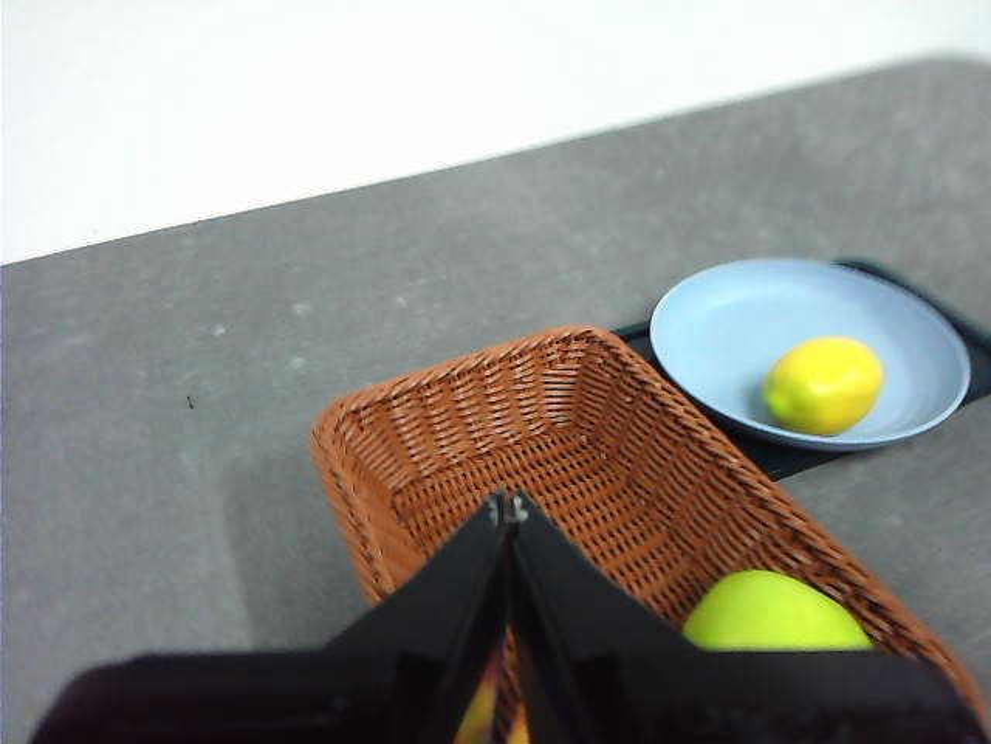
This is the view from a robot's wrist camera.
> In a depth map where nearer surfaces are rendered brighter, which of the lemon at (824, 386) or the fruit at (754, 611) would appear darker?
The lemon
> If you push the lemon toward the centre of the photo, on which side of it are you, left or right?
Right
> Which way, right or left, should the robot turn its wrist to bring the lemon to the middle of the picture?
Right
